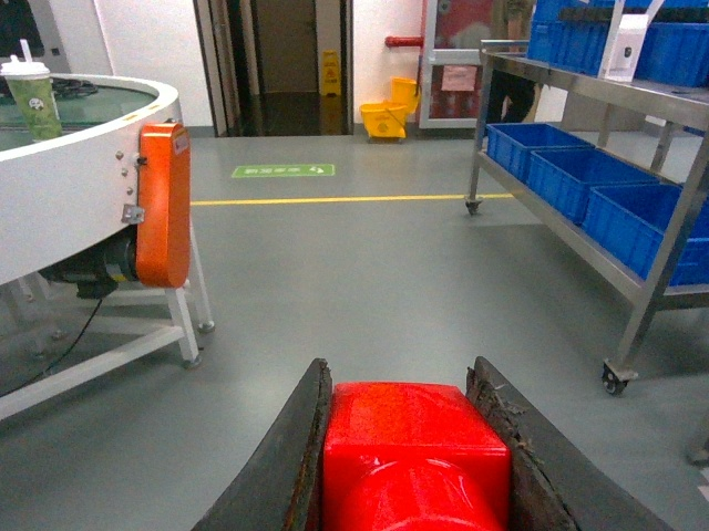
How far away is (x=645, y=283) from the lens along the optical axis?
126.0cm

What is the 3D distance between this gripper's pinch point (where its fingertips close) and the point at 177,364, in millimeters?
1628

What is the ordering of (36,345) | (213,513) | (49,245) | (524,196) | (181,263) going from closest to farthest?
(213,513)
(49,245)
(181,263)
(36,345)
(524,196)

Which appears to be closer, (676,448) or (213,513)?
(213,513)

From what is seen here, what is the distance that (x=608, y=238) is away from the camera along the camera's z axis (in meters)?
1.480

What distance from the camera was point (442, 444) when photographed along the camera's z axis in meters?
0.074

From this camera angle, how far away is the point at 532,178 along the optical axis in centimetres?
195.7

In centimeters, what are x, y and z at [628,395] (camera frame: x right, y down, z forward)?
(88.0, 38.8, 144.9)

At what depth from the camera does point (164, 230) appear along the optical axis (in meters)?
1.152

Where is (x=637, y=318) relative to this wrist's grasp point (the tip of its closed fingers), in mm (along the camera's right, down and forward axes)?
(807, 97, 1198)

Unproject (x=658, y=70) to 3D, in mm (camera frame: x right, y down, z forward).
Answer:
(1002, -697, 1480)

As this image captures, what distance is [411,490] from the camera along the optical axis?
0.218 ft

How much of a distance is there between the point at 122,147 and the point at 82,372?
2.212 feet

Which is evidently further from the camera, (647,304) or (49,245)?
(647,304)

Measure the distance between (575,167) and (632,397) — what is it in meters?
1.090

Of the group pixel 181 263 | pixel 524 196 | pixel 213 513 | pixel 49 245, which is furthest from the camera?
pixel 524 196

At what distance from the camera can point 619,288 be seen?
54.06 inches

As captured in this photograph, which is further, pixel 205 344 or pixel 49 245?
pixel 205 344

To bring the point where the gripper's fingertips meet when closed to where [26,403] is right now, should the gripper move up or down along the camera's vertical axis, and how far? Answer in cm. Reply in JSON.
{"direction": "down", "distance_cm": 32.2}

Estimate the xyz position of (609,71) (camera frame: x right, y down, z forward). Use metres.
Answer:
(0.850, -0.703, 1.501)

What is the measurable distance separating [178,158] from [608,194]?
4.758 ft

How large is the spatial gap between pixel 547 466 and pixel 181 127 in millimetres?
1308

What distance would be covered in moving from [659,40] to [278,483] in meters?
1.901

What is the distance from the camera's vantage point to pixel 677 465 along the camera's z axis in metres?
1.230

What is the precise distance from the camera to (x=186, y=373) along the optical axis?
5.029 feet

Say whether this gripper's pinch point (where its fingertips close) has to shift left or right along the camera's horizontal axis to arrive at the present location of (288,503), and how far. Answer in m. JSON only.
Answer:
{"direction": "left", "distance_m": 0.019}

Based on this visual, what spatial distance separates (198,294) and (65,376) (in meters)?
0.479
